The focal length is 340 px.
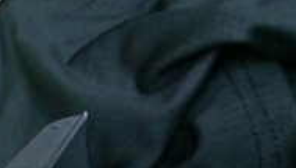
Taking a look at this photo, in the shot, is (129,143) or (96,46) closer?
(129,143)

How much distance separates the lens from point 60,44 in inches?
6.13

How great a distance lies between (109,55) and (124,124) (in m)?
0.043

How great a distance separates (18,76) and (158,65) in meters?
0.063

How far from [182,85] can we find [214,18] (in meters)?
0.031

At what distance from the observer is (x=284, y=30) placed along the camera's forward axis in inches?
4.62

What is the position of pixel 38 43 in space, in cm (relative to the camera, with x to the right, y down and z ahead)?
(-4.9, -1.8, 15.7)

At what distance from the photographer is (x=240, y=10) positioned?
131 millimetres

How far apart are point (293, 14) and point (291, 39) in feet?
0.036

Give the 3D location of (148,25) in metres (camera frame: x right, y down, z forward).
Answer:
(0.000, -0.024, 0.149)

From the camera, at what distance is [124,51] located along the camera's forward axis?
5.77 inches

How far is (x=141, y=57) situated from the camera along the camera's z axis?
5.50 inches

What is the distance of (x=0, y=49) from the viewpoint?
0.539ft

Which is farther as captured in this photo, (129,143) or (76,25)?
(76,25)

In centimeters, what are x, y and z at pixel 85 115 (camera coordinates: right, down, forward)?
(-1.8, 0.9, 9.8)

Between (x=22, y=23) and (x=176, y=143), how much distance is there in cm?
10.2

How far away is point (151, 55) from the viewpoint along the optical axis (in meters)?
0.137

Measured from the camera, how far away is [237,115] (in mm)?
108

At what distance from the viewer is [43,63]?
145 millimetres

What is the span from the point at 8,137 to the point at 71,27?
2.46 inches
